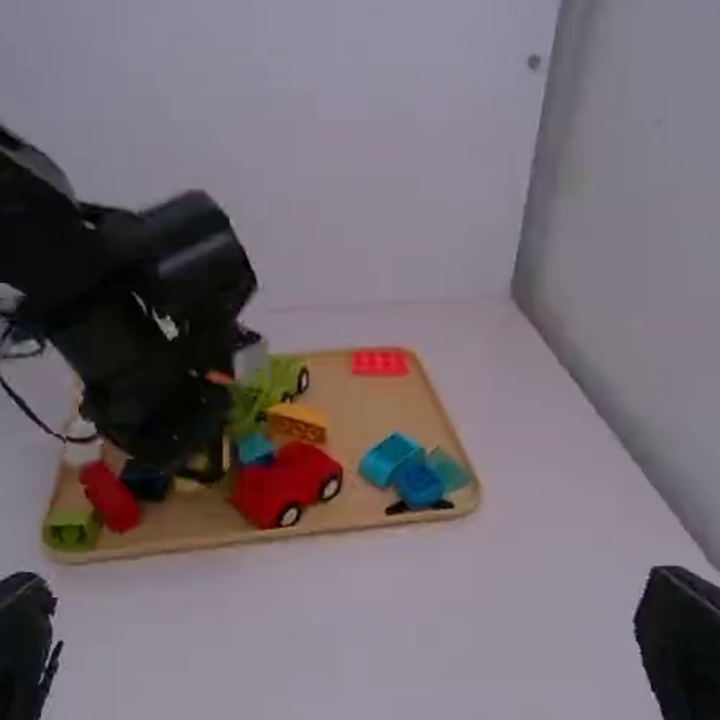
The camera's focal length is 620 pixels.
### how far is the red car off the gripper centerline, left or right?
6.4 centimeters left

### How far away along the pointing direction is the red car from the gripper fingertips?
35.1 centimeters

